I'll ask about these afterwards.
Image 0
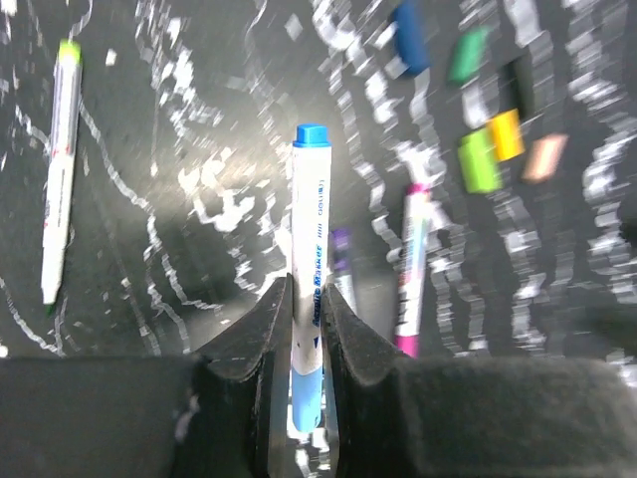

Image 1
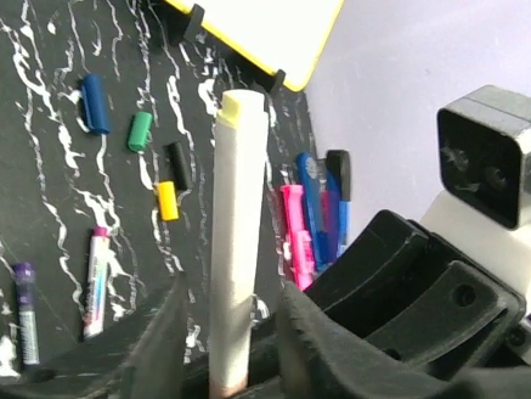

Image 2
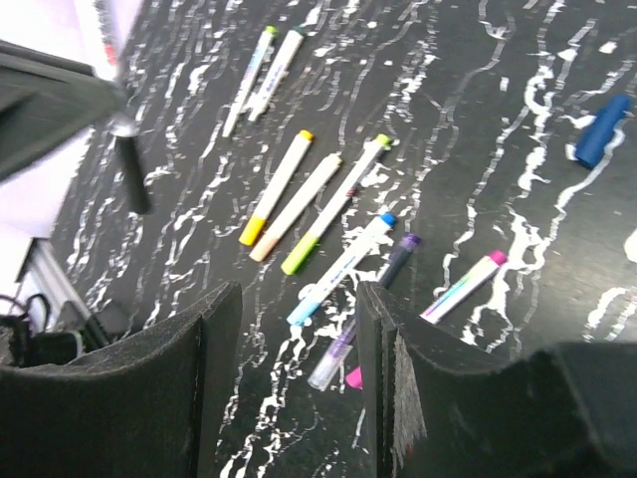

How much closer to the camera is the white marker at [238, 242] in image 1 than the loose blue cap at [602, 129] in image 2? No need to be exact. 93 millimeters
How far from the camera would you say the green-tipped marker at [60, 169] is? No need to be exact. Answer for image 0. 191 millimeters
